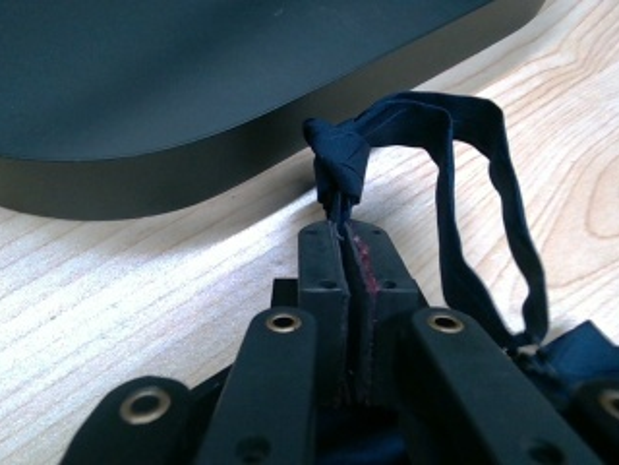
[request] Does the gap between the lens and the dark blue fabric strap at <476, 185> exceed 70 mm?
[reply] yep
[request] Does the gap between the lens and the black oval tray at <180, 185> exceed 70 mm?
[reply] yep
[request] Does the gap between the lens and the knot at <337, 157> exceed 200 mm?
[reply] nope
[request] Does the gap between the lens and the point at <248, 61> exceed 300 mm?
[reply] nope
